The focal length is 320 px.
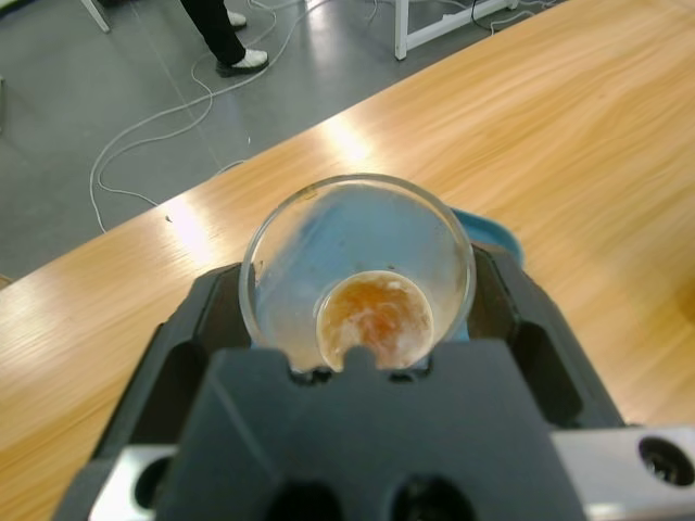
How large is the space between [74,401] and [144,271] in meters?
0.112

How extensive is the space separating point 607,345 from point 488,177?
0.525ft

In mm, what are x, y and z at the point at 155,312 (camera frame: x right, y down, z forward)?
(-164, 25, 265)

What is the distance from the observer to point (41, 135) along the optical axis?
1741 mm

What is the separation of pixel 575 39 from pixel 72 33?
3377mm

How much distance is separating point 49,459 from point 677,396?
42.2cm

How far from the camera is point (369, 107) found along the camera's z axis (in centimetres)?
34.0

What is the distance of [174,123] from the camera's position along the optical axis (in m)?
1.618

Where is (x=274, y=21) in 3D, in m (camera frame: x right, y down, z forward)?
(-0.482, -1.555, 1.908)

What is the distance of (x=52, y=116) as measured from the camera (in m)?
1.801

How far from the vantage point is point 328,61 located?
166.7 cm

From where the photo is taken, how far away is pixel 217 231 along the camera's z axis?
11.54 inches

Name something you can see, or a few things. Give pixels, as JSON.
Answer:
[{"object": "coffee", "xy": [375, 317]}]

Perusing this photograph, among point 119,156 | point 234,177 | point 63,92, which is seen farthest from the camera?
point 63,92

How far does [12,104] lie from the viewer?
193.6cm

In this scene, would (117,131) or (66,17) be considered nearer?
(117,131)

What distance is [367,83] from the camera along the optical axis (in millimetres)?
1555

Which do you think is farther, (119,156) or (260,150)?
(119,156)
